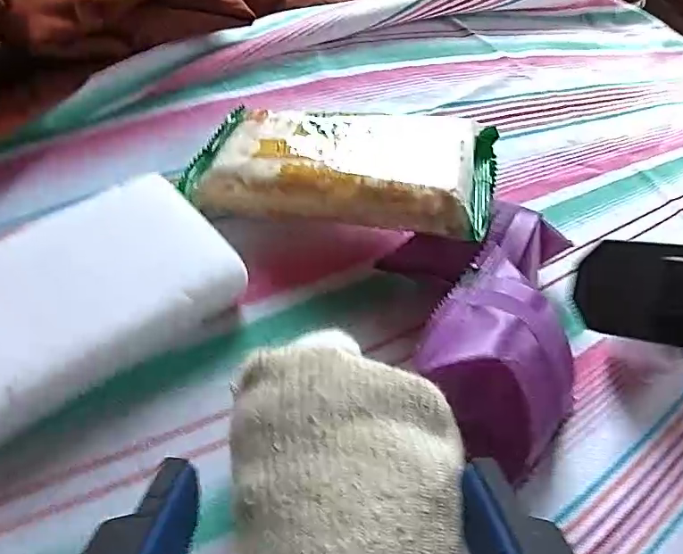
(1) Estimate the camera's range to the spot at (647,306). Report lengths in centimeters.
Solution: 8.7 centimeters
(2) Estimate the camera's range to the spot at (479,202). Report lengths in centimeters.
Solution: 17.2 centimeters
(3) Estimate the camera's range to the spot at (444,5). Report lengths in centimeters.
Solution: 32.9 centimeters
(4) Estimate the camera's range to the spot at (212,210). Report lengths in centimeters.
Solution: 18.9 centimeters
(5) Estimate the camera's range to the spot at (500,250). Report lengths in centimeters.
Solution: 16.5 centimeters
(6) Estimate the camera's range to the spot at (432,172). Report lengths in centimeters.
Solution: 17.4 centimeters
